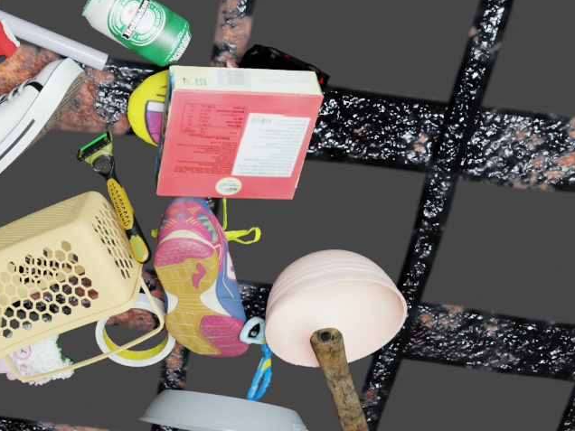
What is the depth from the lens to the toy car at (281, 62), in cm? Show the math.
Opposite edges: (244, 53), (329, 78)
Real span across the line of sight ≈ 8.9 cm
Span in the image = √((329 - 244)² + (78 - 53)²) = 89 px
Focal length ≈ 830 px
Distance from the camera = focal length · real span / span in the image = 830 · 8.9 / 89 = 83.0 cm
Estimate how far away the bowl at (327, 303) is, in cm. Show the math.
Opposite edges: (266, 308), (407, 308)
Real span across the line of sight ≈ 15.3 cm
Span in the image = 407 - 266 = 141 px
Distance from the camera = focal length · real span / span in the image = 830 · 15.3 / 141 = 90.1 cm
